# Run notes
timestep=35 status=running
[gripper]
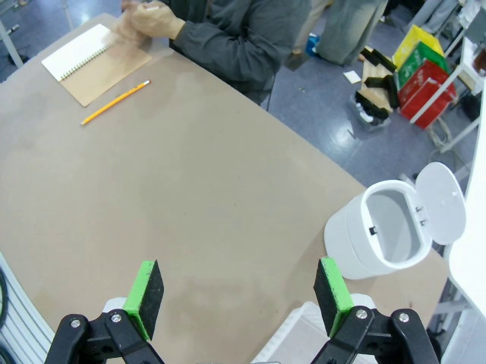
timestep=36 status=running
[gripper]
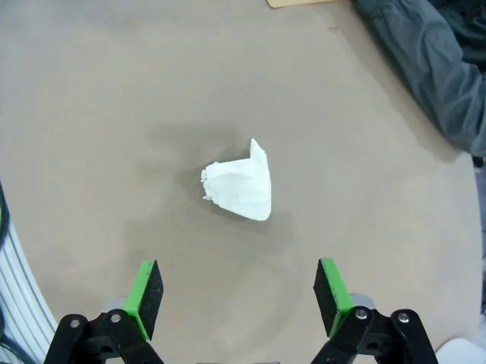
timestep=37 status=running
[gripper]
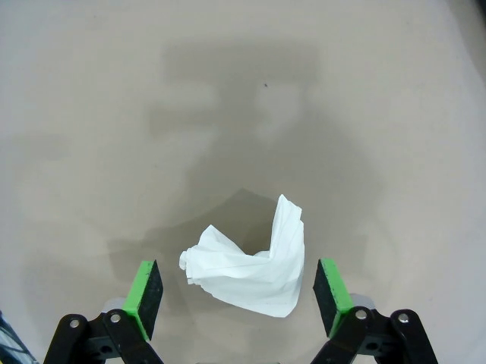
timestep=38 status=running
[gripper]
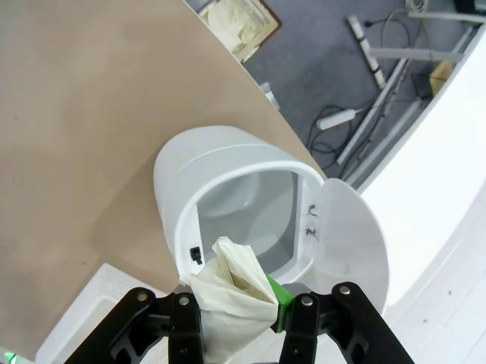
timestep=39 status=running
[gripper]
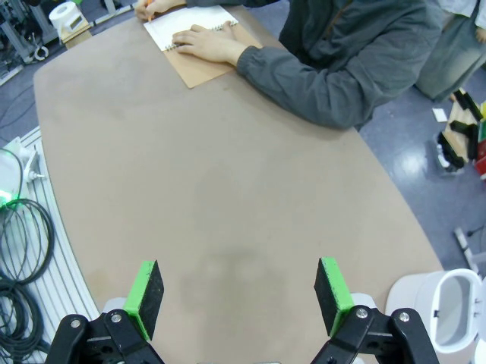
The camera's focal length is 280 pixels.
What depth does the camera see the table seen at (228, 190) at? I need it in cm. 47.6
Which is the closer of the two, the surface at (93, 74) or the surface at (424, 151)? surface at (93, 74)
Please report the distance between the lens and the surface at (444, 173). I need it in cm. 151.6
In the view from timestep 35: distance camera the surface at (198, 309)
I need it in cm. 40.2
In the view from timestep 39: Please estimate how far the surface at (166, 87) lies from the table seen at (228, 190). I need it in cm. 26.1
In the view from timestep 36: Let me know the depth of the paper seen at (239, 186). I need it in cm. 22.6
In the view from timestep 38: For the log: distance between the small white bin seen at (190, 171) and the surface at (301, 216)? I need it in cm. 10.2
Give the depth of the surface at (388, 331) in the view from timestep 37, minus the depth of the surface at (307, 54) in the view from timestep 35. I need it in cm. -189.7
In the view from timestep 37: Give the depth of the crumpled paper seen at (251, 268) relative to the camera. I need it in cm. 11.0
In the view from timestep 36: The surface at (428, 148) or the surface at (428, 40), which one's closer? surface at (428, 40)
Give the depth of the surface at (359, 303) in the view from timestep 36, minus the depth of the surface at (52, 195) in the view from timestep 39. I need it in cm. -50.2
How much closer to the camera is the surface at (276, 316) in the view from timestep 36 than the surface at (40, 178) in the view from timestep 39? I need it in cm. 33.8
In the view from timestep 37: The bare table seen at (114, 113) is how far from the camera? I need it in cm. 13.1
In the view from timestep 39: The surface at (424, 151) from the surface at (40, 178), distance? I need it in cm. 201.8
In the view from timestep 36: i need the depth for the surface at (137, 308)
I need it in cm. 9.6
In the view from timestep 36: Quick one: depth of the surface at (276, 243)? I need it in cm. 26.5
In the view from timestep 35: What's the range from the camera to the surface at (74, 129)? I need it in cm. 49.4
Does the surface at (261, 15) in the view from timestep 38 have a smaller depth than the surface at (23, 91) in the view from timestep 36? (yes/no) no
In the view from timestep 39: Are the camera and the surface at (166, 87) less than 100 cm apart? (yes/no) yes
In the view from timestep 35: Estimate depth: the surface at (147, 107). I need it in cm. 53.5
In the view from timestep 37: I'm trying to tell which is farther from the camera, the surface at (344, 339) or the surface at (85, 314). surface at (85, 314)
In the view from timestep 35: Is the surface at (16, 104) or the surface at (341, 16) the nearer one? surface at (16, 104)
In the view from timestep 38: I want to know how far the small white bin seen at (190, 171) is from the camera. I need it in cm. 19.8
